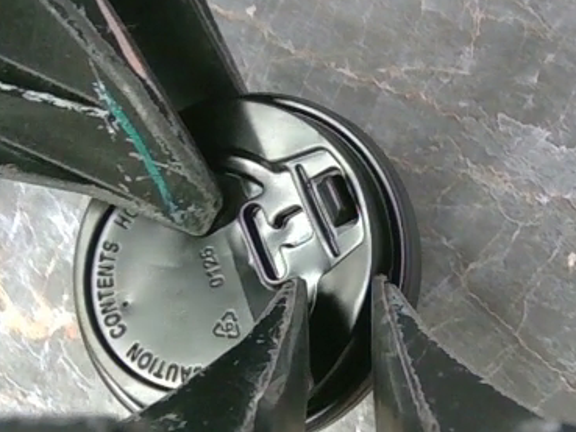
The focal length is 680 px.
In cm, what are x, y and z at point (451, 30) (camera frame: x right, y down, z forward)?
(6.5, -7.3, 26.3)

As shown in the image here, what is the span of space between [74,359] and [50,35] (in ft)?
0.59

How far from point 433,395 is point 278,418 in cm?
1.9

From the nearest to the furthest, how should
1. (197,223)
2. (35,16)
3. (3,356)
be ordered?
(35,16) → (197,223) → (3,356)

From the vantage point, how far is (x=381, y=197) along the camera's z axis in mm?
162

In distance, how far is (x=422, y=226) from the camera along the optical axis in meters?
0.25

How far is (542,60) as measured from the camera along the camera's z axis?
0.814ft

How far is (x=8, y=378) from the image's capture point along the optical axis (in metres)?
0.30

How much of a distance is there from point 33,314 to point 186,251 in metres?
0.16

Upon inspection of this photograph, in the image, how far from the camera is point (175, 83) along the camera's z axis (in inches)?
7.25

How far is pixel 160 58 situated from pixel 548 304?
0.499 ft

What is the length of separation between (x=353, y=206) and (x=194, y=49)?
0.198 feet

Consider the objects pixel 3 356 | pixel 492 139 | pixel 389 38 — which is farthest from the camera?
pixel 3 356

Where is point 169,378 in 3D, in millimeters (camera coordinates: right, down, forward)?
(-28, 38, 162)

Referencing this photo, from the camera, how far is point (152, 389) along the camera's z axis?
162 mm

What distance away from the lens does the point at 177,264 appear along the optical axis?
0.553ft

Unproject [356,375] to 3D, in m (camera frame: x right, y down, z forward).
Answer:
(0.016, 0.037, 0.156)

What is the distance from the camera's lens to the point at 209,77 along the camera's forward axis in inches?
7.17

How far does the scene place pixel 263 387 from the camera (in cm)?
8.8

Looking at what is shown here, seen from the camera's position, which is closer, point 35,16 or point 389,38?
point 35,16

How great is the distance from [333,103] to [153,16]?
11.1 centimetres

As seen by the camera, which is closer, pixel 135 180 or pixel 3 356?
pixel 135 180

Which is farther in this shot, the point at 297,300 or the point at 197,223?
the point at 197,223
